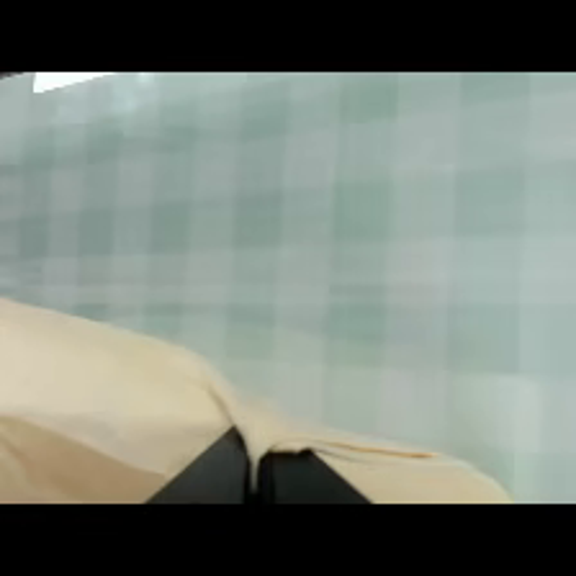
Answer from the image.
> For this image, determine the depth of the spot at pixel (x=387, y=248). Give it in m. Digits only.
0.391
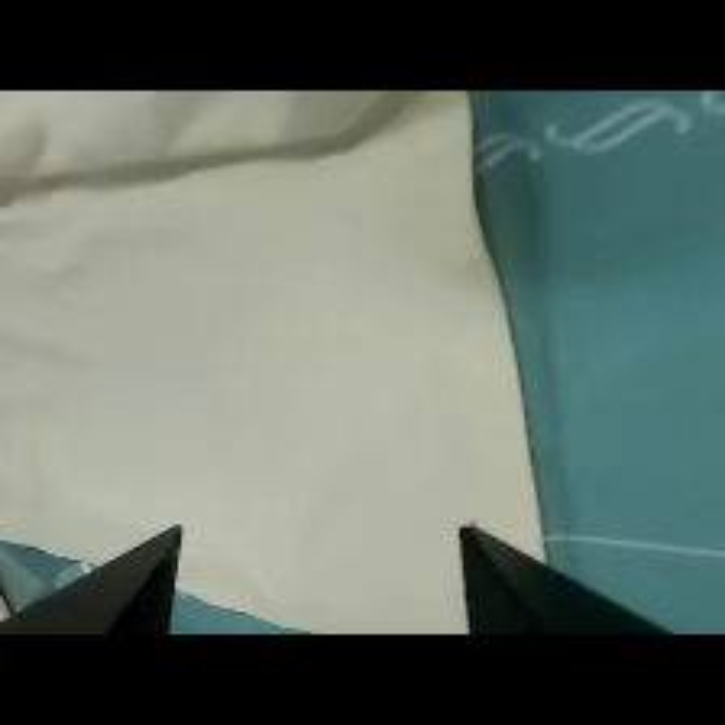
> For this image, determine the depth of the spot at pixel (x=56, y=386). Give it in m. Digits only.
0.382
